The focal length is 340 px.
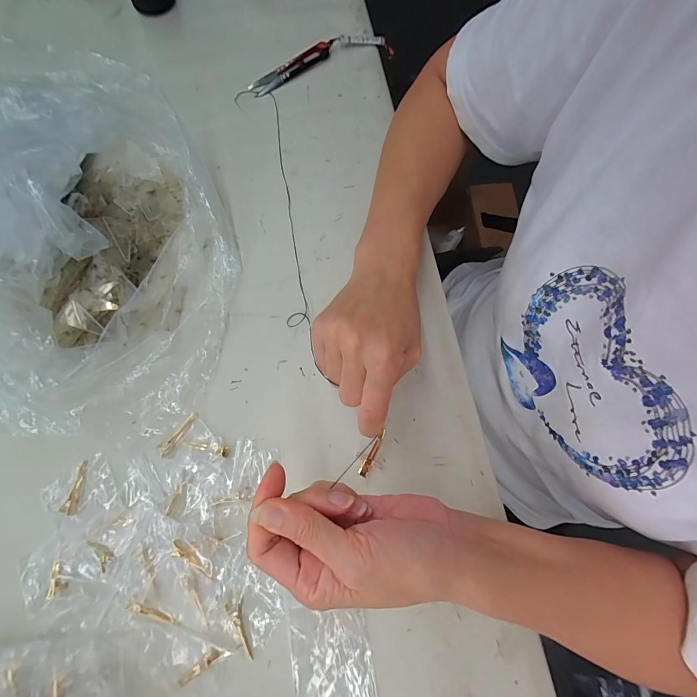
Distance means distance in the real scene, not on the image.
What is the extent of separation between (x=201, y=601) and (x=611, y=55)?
456 mm

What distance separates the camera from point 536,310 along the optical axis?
267mm

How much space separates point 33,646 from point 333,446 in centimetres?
27.1

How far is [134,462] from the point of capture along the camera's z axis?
297mm

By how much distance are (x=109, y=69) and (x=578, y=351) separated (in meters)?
0.449

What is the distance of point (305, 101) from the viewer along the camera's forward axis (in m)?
0.402

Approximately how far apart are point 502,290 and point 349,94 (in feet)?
0.988

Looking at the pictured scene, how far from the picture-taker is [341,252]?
0.352m

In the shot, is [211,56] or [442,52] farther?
[211,56]

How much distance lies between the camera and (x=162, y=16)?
447mm

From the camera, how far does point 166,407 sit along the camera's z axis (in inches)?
11.84

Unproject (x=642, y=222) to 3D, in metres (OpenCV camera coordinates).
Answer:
(0.165, -0.070, 0.191)

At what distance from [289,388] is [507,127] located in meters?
0.289

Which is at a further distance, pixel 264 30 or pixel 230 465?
pixel 264 30

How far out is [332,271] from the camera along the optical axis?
348 millimetres

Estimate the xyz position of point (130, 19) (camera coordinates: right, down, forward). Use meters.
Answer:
(-0.285, -0.432, 0.448)

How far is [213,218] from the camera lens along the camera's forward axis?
336mm

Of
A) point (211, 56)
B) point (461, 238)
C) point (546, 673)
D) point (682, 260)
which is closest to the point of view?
point (682, 260)

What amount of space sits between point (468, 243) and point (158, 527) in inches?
43.76

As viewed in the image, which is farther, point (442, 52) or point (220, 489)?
point (442, 52)

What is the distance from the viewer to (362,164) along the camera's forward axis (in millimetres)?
378

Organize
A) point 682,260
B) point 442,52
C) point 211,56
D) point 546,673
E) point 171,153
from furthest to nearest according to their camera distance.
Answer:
1. point 211,56
2. point 171,153
3. point 442,52
4. point 546,673
5. point 682,260

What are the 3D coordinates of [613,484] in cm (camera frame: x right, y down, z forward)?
(17.2, 8.9, 22.2)
